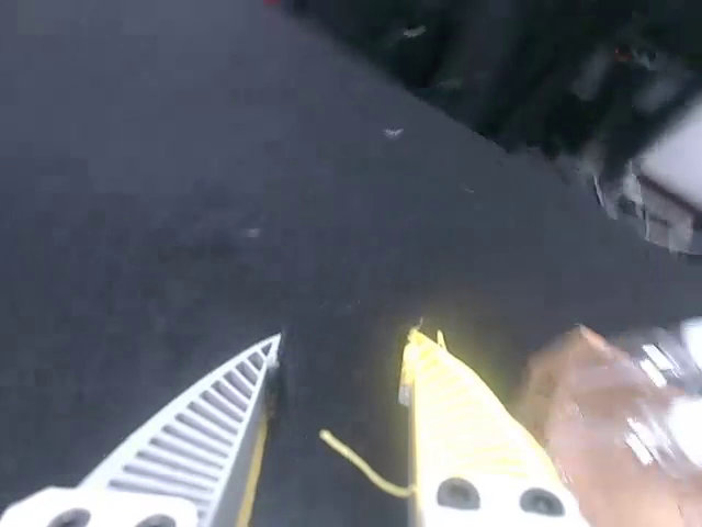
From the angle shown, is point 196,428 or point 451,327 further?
point 451,327

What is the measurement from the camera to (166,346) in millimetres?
261

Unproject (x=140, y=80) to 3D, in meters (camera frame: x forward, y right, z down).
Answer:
(0.338, -0.133, -0.118)

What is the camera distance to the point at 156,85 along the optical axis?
339 millimetres

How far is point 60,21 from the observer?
35.0 cm

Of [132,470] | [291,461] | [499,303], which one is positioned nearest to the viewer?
[132,470]

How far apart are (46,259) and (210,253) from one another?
8.4 centimetres

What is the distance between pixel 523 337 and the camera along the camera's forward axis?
31.3 cm

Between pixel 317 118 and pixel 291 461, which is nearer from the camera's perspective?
pixel 291 461

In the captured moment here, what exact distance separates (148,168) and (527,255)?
25.5 centimetres

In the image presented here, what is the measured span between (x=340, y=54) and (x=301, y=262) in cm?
19.0

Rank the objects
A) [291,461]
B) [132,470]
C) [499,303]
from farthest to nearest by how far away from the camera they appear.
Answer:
[499,303]
[291,461]
[132,470]

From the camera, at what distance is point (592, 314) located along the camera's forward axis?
0.335 m

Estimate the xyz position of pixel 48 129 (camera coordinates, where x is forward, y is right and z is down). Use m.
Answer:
(0.305, -0.176, -0.077)

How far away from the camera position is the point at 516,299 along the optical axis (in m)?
0.326

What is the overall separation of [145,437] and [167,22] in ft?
1.174

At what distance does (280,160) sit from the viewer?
1.094ft

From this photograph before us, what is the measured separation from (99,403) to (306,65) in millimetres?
273

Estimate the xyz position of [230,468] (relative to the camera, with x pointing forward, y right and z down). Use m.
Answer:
(0.084, -0.018, 0.035)

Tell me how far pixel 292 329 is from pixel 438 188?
0.151 metres

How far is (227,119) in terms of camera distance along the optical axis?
13.36 inches

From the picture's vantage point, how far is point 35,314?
254 millimetres

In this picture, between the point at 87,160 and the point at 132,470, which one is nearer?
the point at 132,470
